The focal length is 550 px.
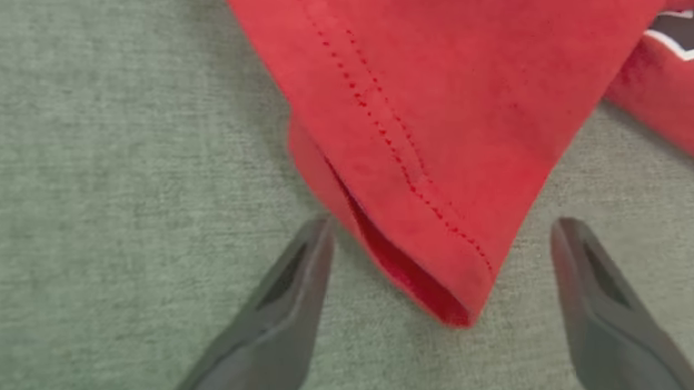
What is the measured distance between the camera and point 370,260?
13.2cm

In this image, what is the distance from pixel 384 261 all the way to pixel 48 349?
0.068 metres

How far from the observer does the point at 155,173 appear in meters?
0.125

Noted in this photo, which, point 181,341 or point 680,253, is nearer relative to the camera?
point 181,341

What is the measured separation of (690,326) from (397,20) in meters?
0.131

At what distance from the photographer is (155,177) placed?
4.92 inches

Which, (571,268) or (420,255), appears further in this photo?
(420,255)

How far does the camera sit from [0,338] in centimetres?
10.7

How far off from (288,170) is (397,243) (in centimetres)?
3.3

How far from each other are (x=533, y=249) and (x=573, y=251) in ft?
0.201

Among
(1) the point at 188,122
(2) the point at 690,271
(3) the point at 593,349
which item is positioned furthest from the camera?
(2) the point at 690,271

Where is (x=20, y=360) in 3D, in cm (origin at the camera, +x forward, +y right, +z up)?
(10.7, -6.0, -3.1)

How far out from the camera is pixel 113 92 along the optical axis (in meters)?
0.129

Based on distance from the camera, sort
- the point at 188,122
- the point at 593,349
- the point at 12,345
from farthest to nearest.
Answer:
the point at 188,122 > the point at 12,345 > the point at 593,349

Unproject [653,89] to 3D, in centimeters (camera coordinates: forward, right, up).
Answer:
(15.2, 9.3, 3.3)

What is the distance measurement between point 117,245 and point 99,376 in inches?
1.03

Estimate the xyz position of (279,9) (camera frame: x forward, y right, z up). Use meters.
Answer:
(0.124, -0.014, 0.041)

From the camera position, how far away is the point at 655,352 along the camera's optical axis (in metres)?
0.066

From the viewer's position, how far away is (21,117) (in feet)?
0.398

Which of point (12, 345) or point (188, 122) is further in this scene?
point (188, 122)

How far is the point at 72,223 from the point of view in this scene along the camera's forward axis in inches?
4.61

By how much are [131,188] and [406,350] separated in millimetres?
72

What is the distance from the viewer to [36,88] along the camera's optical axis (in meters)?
0.125
